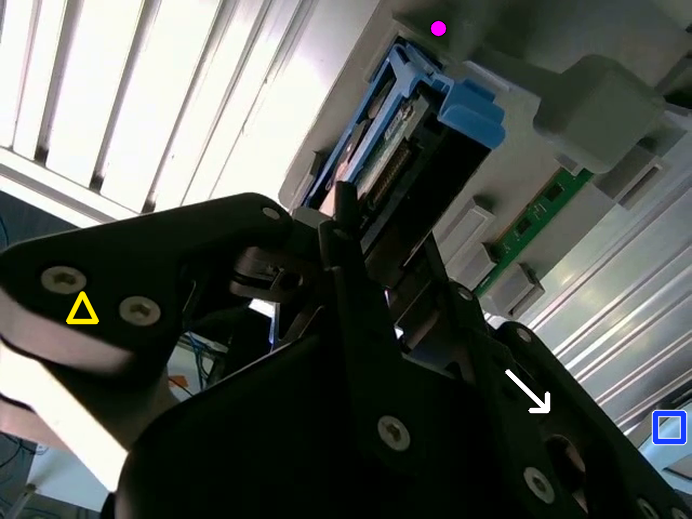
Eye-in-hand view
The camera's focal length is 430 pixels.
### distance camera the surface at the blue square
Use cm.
Its depth is about 36.3 cm.

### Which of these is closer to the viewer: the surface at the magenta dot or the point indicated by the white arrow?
The point indicated by the white arrow, by the look of it.

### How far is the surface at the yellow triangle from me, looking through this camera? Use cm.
6.5 cm, roughly.

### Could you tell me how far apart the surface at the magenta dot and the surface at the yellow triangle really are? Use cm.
24.7 cm or so.

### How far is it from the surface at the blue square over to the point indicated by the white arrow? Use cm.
They're about 36.2 cm apart.

